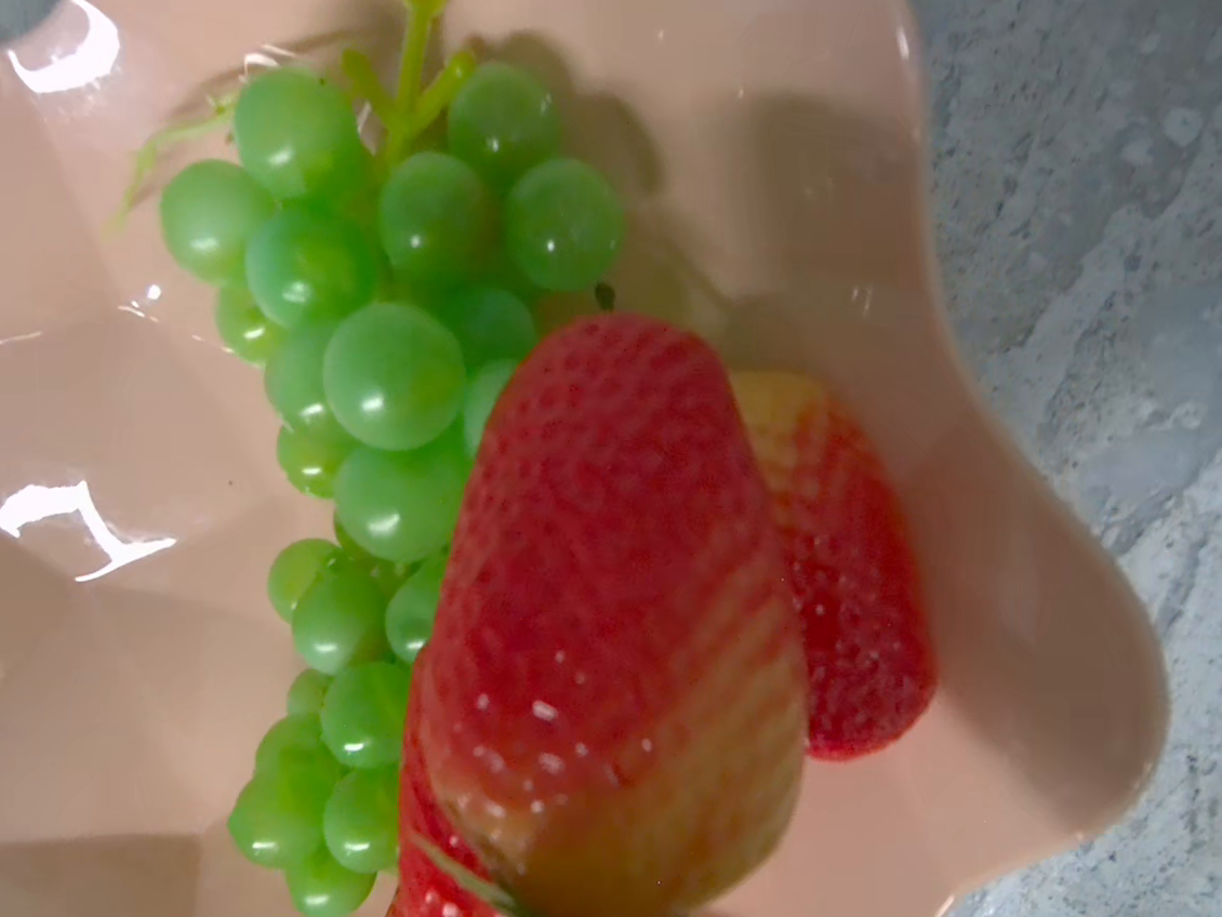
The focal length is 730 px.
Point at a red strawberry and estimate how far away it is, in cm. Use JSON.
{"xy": [835, 502], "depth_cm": 10.4}
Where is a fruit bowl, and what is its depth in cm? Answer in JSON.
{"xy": [5, 610], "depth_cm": 17.7}
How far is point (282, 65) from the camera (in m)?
0.131
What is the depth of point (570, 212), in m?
0.110
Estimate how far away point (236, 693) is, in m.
0.194
